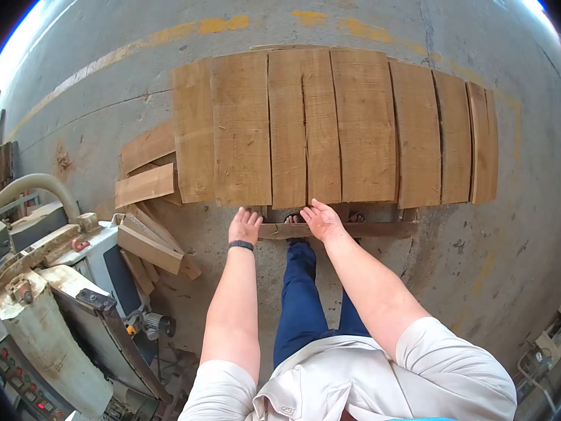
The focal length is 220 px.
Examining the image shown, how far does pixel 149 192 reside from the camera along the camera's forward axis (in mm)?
1105

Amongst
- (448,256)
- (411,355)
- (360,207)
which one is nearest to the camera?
(411,355)

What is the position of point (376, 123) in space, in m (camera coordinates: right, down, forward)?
(0.294, -0.274, 0.584)

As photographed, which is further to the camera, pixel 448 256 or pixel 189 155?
pixel 448 256

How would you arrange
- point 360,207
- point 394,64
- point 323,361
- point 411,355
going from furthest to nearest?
1. point 360,207
2. point 394,64
3. point 323,361
4. point 411,355

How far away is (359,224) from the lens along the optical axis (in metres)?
1.143

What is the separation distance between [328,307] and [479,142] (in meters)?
1.390

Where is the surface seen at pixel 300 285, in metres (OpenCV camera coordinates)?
(0.071, 0.273, 0.753)

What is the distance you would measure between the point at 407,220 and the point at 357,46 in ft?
3.470

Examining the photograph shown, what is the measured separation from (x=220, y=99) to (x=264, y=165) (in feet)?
0.850

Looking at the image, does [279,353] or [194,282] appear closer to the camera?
[279,353]

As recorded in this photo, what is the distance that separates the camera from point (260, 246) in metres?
1.245

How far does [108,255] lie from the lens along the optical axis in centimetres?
100.9

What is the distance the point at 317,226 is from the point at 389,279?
0.861ft

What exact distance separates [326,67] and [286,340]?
83.7 cm

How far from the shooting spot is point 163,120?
1059 millimetres

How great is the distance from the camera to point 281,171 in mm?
648

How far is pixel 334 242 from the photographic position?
50.7cm

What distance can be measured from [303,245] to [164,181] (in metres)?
0.858

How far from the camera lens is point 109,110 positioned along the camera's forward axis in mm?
1107

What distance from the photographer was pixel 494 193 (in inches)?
25.22

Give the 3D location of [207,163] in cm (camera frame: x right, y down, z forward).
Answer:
(-23.9, -15.5, 66.6)
